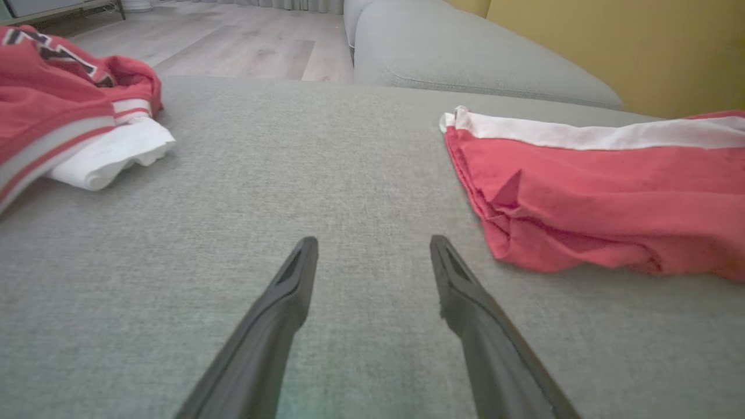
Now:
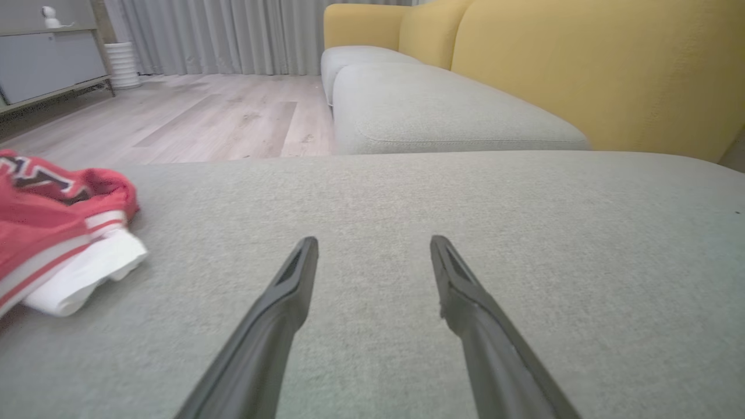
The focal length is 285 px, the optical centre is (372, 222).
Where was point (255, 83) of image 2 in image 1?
[272, 17]
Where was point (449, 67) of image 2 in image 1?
[485, 15]
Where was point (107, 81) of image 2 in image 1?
[117, 2]
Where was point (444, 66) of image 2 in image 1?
[480, 13]
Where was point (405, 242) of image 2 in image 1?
[439, 163]
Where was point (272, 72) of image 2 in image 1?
[291, 7]
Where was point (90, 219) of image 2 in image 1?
[116, 103]
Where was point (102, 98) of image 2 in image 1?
[111, 20]
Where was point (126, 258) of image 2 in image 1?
[154, 142]
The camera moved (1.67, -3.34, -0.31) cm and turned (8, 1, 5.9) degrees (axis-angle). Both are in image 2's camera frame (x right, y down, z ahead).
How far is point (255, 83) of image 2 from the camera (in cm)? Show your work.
Match in image 1: (272, 17)
Lens distortion: small
Without the rotation = (272, 17) rotated by (-8, -1, -5.9) degrees = (258, 81)
Shift in x = 258 − 255 = 3 px, too small to triangulate
Depth by eye ≈ 274.6 cm
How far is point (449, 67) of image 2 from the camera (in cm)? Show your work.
Match in image 1: (485, 15)
Lens distortion: small
Without the rotation = (485, 15) rotated by (-8, -1, -5.9) degrees = (452, 62)
Shift in y = 62 − 67 = -5 px, too small to triangulate
Depth by eye ≈ 152.5 cm
